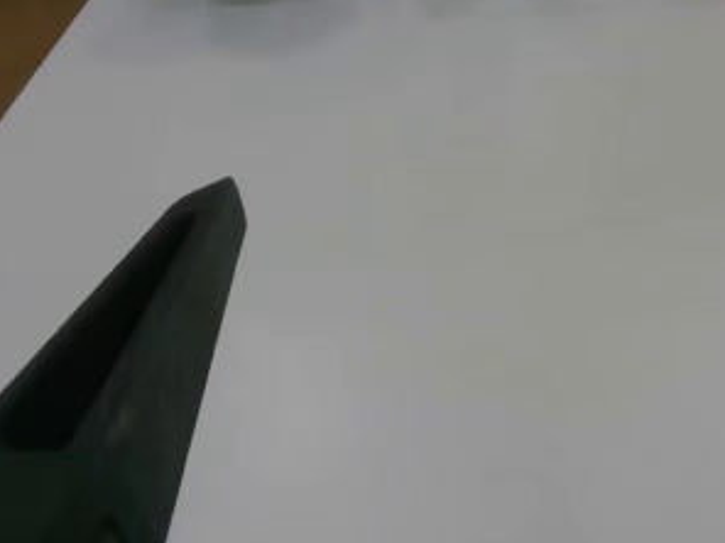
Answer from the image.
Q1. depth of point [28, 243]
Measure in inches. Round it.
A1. Depth: 14 in.

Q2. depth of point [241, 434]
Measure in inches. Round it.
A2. Depth: 11 in.

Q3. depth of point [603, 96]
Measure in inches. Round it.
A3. Depth: 15 in.

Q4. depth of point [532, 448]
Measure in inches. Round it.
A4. Depth: 10 in.

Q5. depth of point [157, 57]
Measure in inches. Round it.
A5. Depth: 18 in.

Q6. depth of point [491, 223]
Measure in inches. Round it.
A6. Depth: 13 in.

